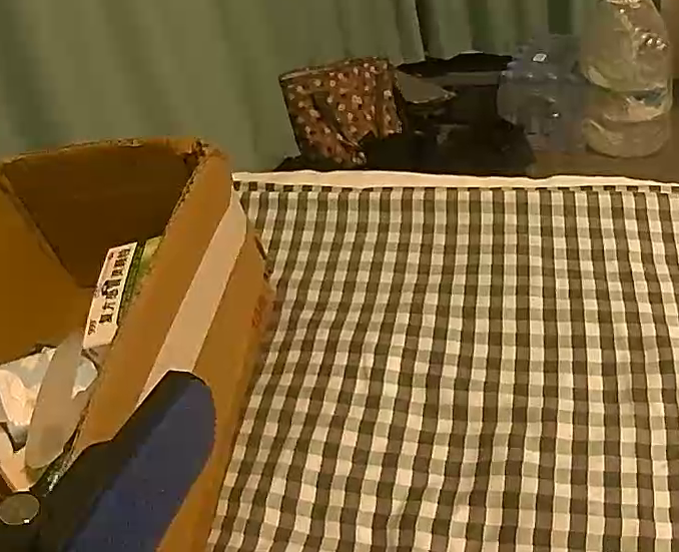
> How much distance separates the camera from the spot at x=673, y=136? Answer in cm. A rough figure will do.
154 centimetres
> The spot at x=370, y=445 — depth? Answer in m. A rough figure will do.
0.38 metres
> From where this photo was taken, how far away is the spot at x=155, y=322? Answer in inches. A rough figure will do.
12 inches
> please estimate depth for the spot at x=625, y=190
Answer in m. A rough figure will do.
0.47 metres
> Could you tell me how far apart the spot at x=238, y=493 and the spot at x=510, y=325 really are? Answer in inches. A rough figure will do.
9 inches
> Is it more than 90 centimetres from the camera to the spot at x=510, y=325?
No
